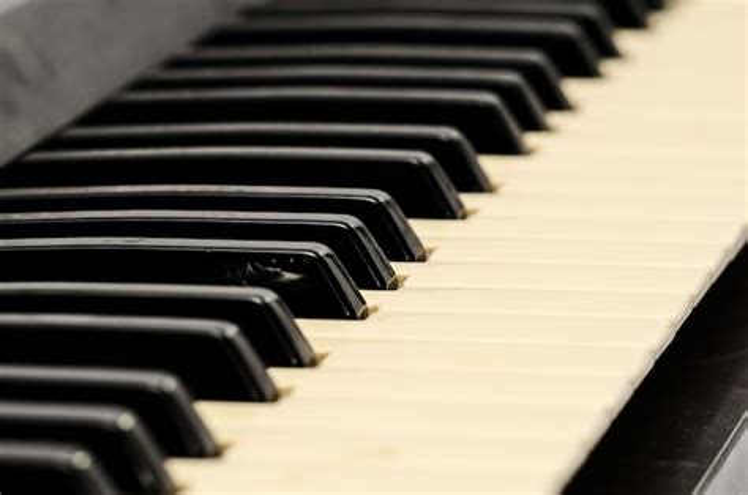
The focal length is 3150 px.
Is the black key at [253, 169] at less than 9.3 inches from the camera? no
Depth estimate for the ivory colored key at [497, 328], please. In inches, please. The depth is 18.5 inches.
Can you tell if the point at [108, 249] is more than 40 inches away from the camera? no
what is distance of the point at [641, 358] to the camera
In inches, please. The depth is 17.8 inches.
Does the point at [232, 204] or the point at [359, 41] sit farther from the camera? Probably the point at [359, 41].
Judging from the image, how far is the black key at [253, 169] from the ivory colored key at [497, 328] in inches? About 3.4 inches apart.
